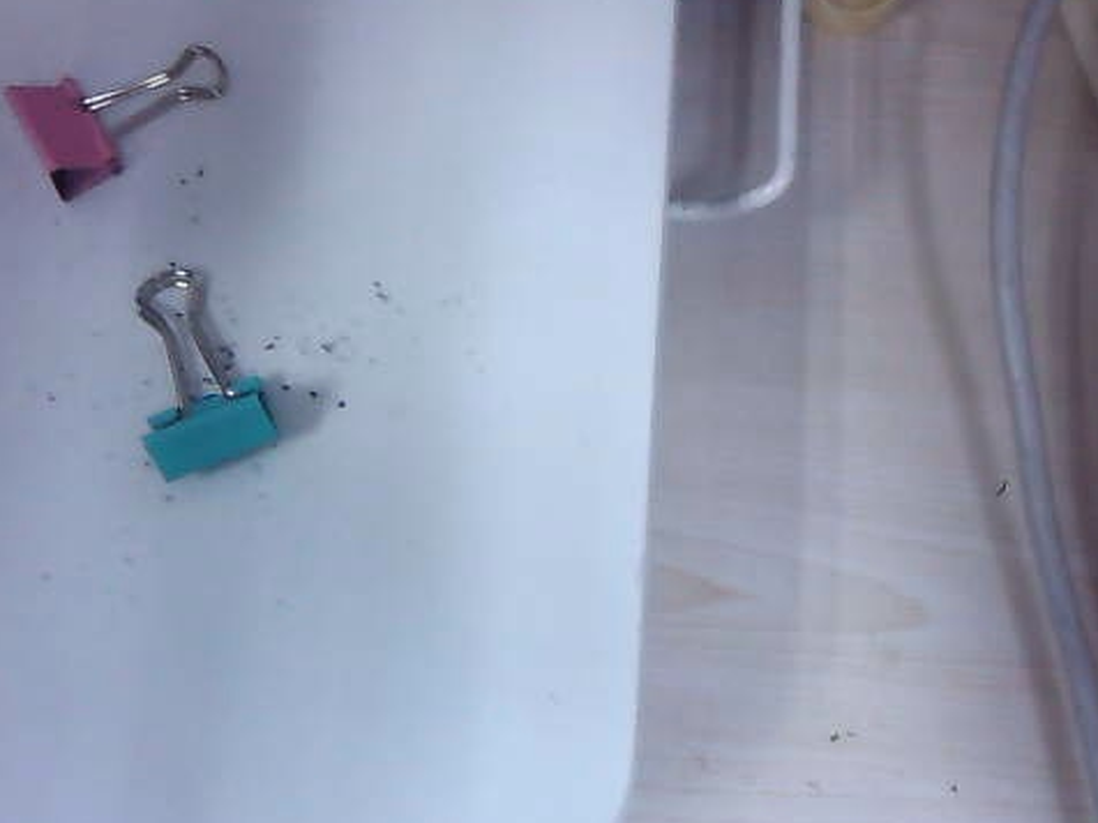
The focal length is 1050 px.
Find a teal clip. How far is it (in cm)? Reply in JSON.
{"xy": [208, 429], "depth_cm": 22.1}
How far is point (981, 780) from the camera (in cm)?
27.7
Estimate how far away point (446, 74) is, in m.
0.26
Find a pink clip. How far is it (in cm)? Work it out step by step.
Position in the image: (61, 118)
Endpoints: (34, 145), (211, 51)
Size in pixels = √((211 − 34)² + (145 − 51)²) = 200 px
True size ≈ 4.8 cm
Distance from the camera = focal length × true size / size in pixels = 1050 × 4.8 / 200 = 25.2 cm
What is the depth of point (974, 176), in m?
0.32
